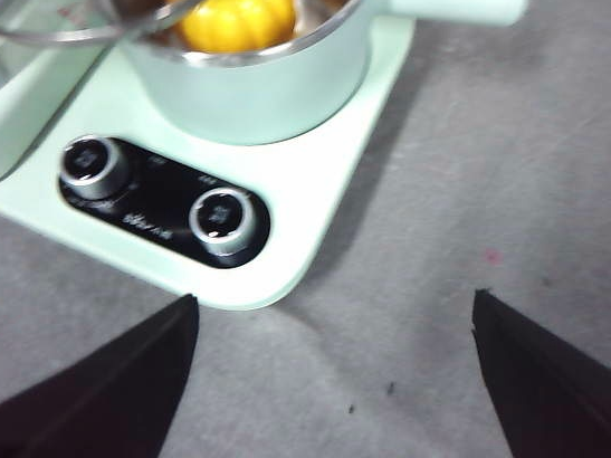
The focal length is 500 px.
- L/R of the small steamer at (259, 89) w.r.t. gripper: Left.
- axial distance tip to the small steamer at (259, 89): 15.7cm.
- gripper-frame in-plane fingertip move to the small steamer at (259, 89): 3.9cm to the left, 2.5cm up.
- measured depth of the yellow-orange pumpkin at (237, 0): 29.8cm.
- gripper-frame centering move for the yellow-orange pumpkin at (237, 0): 5.7cm to the left, 6.7cm up.
